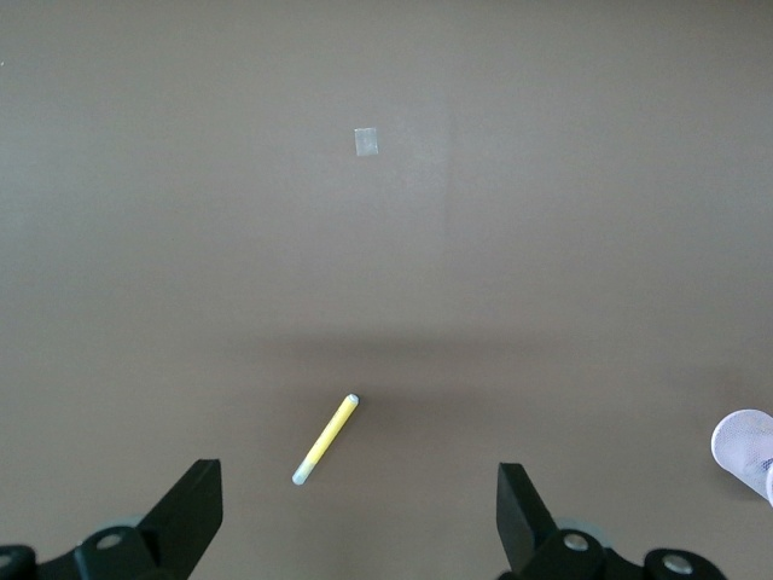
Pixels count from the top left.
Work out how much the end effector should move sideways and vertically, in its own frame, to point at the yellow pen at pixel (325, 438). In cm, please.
left by 6.8, then down by 14.3
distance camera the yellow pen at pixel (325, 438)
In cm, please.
56.0
